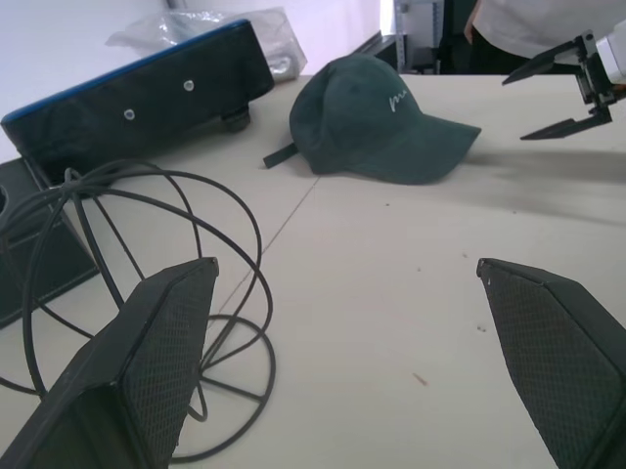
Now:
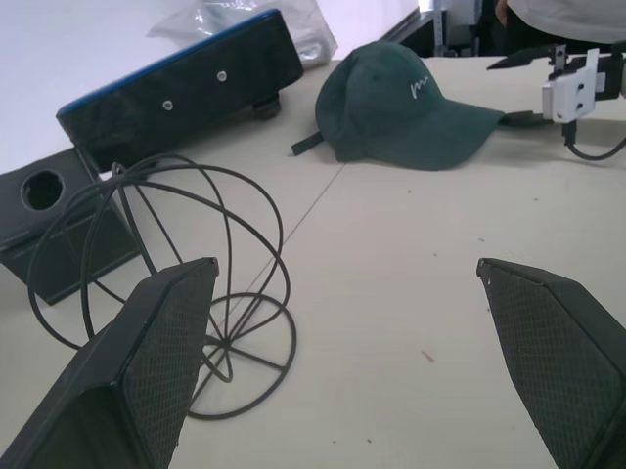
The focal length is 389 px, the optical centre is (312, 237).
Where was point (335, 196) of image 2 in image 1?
[310, 211]
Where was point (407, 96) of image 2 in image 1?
[386, 109]
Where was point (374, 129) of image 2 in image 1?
[349, 142]
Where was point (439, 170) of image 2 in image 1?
[417, 184]
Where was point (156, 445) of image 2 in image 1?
on the gripper
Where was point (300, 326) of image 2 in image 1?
[279, 351]
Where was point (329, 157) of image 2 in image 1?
[303, 170]
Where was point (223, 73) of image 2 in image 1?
[190, 83]
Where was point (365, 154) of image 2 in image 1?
[340, 168]
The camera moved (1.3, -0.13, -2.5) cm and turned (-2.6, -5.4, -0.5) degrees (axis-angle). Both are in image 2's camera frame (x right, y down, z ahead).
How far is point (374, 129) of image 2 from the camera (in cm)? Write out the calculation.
In image 1: (349, 142)
Lens distortion: small
With the camera's turn undone = (349, 142) rotated by (2.6, 5.4, 0.5) degrees = (388, 122)
Parallax in x = 388 - 374 = 14 px
Pixels from centre = 388 - 312 = 76 px
Depth = (focal length * move right - pixels from centre * move ahead) / parallax = (389 * 1.3 - 76 * (-2.5)) / 14 = (505.7 - (-190)) / 14 = 695.7 / 14 = 49.7 cm
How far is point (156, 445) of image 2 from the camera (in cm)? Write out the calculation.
In image 1: it moves with the camera, so can't triangulate
Depth ≈ 6.7 cm
